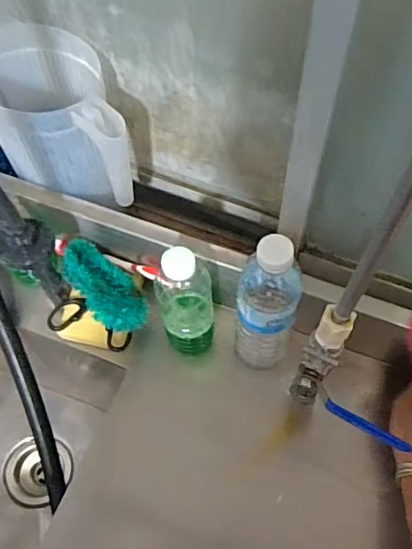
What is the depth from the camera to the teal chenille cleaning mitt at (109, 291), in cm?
60.1
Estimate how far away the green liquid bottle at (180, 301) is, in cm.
56.2
